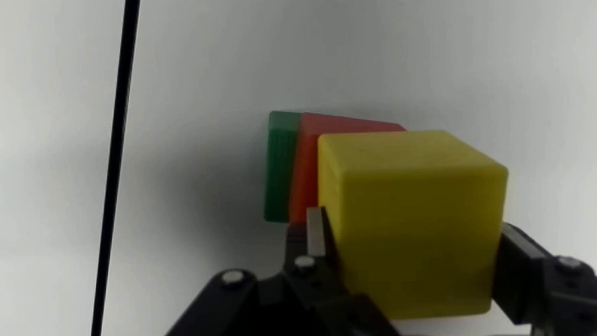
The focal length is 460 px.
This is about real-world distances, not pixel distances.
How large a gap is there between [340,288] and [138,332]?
0.818ft

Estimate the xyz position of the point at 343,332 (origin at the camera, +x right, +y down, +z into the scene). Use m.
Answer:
(0.009, 0.032, 0.089)

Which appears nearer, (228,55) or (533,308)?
(533,308)

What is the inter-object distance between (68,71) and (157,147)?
6.3 centimetres

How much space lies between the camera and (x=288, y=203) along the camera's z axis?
232 mm

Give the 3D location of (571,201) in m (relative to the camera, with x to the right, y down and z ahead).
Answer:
(0.179, 0.022, 0.295)

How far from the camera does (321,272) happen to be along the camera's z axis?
0.122m

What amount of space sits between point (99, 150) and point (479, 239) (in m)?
0.223

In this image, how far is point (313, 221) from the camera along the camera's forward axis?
0.511ft

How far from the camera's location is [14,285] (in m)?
0.301

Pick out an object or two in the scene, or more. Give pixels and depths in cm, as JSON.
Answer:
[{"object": "yellow block", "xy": [412, 152], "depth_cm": 15.1}]

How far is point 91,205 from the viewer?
0.937 ft

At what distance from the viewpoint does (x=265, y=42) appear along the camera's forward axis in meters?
0.258

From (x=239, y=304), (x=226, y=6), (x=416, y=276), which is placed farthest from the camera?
(x=226, y=6)

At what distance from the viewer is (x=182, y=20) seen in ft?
0.828

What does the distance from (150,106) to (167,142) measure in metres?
0.023

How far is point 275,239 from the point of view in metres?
0.296

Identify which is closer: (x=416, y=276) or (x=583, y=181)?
(x=416, y=276)
